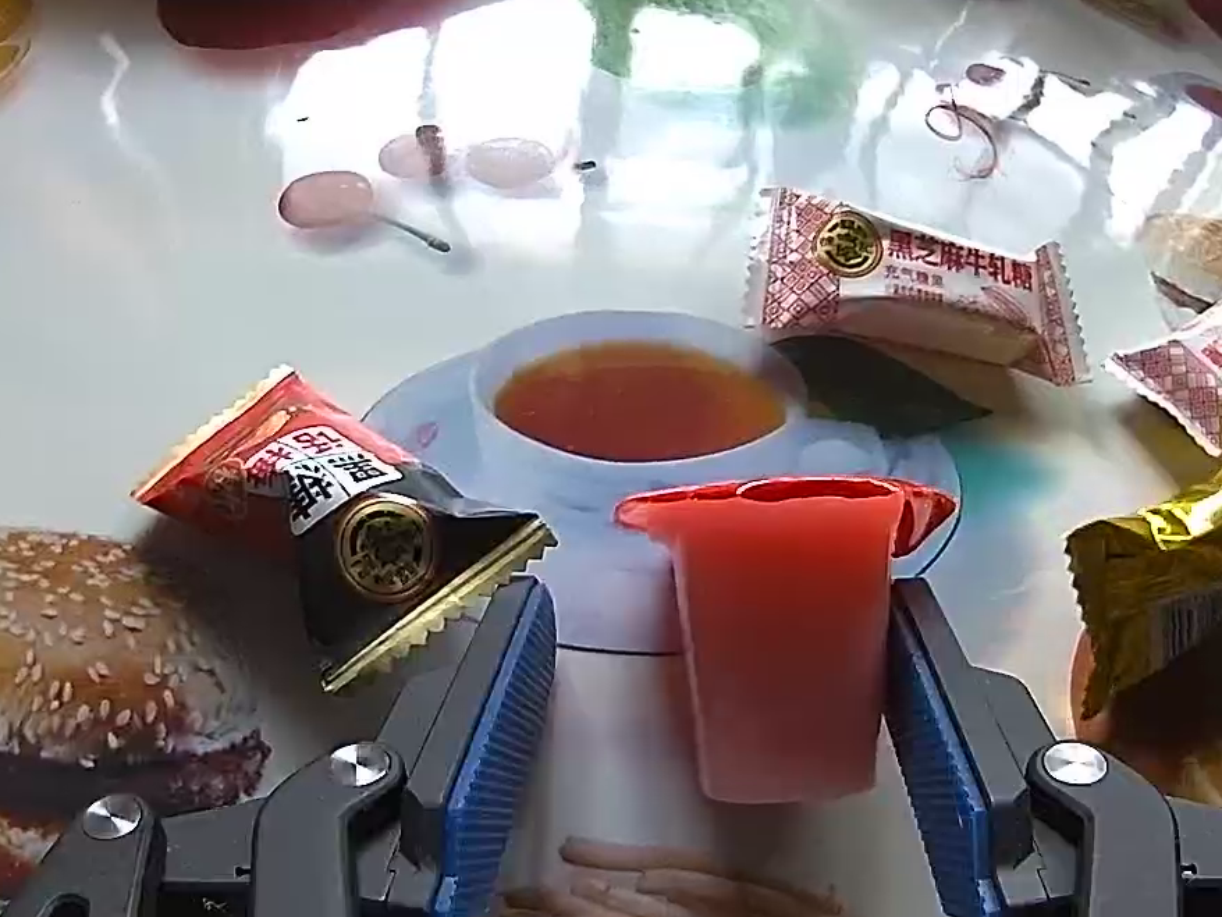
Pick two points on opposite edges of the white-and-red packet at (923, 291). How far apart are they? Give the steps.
Physical size ≈ 2.5 cm
Endpoints: (914, 349), (933, 230)
Size in pixels = sqrt((933 - 914)^2 + (349 - 230)^2) = 121 px
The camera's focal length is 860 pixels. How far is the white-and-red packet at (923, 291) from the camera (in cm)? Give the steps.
Distance from the camera = focal length * physical size / size in pixels = 860 * 2.5 / 121 = 17.8 cm
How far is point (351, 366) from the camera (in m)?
0.15
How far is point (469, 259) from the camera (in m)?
0.17
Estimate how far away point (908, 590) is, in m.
0.11
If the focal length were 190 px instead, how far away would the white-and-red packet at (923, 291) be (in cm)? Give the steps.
Distance from the camera = focal length * physical size / size in pixels = 190 * 2.5 / 121 = 3.9 cm
